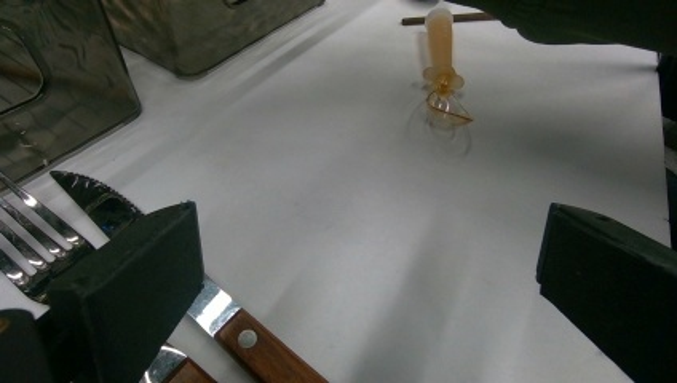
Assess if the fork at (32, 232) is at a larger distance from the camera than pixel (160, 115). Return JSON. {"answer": false}
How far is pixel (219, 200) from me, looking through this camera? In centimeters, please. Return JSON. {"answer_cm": 15.4}
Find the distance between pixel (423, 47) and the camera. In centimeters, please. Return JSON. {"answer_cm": 25.9}
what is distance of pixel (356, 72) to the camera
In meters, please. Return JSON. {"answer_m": 0.228}
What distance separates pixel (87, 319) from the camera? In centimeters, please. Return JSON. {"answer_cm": 5.1}
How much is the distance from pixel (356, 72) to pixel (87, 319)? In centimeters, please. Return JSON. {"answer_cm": 20.8}
